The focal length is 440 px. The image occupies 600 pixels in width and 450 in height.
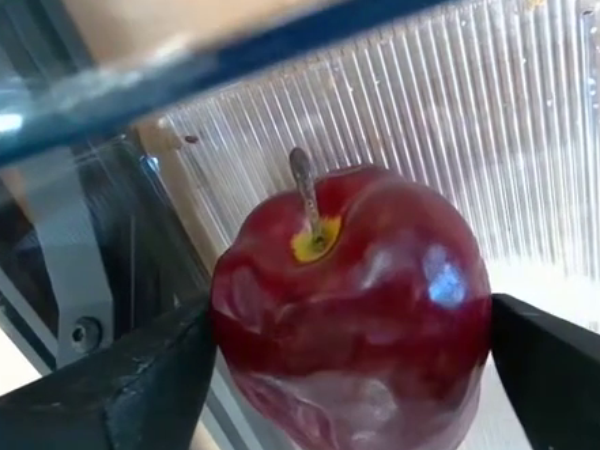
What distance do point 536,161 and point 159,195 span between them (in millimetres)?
112

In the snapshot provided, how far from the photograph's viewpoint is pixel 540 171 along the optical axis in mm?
120

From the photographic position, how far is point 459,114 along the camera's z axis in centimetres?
11.7

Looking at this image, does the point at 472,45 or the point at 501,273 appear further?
the point at 501,273

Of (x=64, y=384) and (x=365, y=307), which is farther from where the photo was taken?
(x=365, y=307)

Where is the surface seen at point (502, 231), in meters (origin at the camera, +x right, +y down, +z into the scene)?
(0.061, 0.002, 0.131)

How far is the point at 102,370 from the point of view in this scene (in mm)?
66

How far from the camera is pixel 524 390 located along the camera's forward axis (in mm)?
87

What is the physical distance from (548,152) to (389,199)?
0.057 m

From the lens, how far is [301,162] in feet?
0.406

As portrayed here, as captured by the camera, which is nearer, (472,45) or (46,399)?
(46,399)

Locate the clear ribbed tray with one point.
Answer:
(510, 133)

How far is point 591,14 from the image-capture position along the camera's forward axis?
10.0 cm

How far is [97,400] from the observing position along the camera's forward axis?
0.058 m

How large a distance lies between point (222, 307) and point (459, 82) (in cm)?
8.1

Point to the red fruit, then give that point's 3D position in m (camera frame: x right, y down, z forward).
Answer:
(346, 310), at (0.009, 0.017, 0.084)

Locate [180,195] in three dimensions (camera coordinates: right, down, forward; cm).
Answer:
(-3.8, -0.9, 14.1)

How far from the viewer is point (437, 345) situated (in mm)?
87

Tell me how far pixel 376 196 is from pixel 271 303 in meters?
0.031
